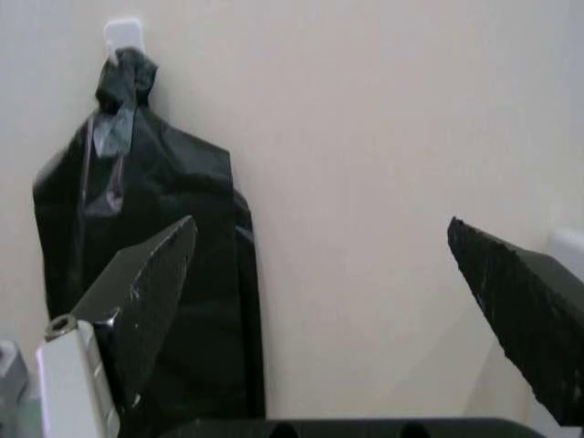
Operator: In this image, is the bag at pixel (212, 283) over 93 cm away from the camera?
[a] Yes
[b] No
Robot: b
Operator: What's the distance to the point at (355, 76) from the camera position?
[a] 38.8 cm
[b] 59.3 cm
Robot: a
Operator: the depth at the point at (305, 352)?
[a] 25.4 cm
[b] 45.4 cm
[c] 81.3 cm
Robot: b
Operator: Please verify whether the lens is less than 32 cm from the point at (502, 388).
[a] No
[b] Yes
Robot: a
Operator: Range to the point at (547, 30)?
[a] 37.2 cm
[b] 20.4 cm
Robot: a
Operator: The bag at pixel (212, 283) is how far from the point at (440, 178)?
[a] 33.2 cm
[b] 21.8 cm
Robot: a
